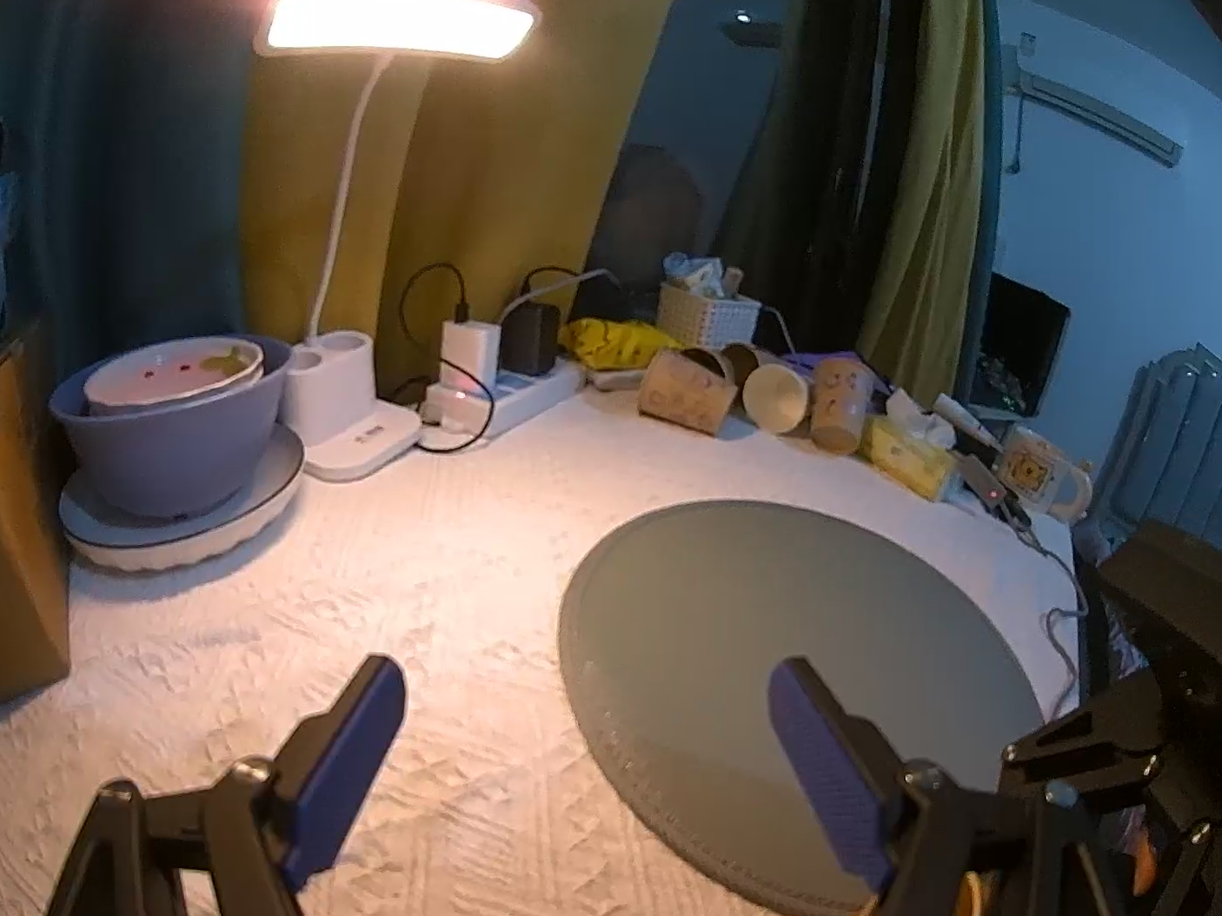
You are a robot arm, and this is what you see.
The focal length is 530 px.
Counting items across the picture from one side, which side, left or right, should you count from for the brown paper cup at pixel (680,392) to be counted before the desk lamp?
right
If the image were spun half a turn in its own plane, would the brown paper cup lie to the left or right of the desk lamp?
left
